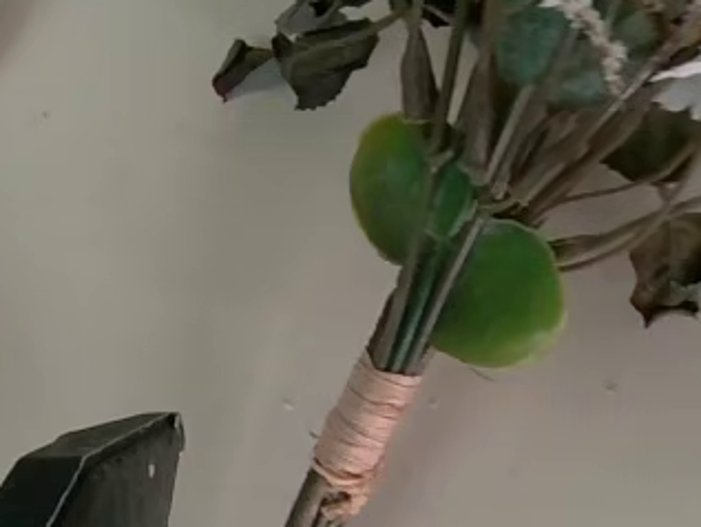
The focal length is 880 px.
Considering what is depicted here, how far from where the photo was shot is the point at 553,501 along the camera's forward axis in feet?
0.531

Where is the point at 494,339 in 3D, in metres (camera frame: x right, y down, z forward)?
(0.023, 0.012, 0.138)

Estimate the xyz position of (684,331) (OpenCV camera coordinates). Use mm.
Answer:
(61, 12, 157)

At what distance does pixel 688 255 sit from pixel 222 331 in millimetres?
95

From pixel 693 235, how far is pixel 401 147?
0.188 feet

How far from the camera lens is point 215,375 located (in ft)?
0.609

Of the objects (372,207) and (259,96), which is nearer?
(372,207)

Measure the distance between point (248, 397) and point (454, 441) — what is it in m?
0.044

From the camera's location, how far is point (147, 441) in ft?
0.311

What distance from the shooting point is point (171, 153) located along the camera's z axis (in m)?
0.197

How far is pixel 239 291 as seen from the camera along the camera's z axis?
0.612ft

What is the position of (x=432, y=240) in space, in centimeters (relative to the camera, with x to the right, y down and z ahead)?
(1.2, -0.3, 13.3)

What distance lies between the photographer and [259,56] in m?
0.189

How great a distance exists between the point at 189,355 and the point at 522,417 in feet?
0.238

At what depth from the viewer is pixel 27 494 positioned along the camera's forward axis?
0.070 meters

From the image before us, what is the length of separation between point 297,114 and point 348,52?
0.097 ft

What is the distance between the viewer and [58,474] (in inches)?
2.88

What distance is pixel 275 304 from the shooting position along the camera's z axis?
183mm

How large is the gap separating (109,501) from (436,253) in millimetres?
70
